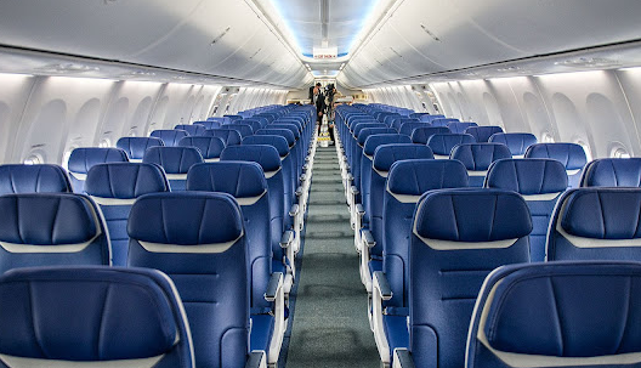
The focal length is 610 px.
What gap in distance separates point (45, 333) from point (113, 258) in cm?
320

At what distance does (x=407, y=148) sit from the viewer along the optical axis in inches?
218

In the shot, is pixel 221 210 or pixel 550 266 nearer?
pixel 550 266

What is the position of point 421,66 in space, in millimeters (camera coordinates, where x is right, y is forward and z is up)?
(2166, 12970, 2514)

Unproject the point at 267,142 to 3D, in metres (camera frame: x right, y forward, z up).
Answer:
(-0.63, 7.26, 0.49)

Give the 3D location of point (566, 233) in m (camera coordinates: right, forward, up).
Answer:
(1.23, 3.02, -0.25)

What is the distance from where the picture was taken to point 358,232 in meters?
6.64

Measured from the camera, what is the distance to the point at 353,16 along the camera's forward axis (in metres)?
12.4

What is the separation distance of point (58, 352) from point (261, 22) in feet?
30.9

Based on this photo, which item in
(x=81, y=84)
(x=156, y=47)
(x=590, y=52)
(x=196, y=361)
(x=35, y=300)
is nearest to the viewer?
(x=35, y=300)

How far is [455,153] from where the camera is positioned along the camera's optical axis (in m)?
6.03

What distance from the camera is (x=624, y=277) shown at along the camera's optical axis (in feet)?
5.40

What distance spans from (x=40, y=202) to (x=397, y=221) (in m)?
2.21

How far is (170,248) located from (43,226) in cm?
72

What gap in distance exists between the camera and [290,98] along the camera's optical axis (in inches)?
1818

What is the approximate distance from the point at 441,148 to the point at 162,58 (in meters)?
3.86

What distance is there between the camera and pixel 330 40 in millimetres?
17259

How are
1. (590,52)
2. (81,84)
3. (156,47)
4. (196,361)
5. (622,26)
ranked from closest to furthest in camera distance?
(196,361)
(622,26)
(590,52)
(156,47)
(81,84)

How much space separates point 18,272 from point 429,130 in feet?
25.1

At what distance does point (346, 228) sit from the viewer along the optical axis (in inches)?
352

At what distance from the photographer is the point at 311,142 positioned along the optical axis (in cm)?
1582

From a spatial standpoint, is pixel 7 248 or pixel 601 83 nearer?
pixel 7 248
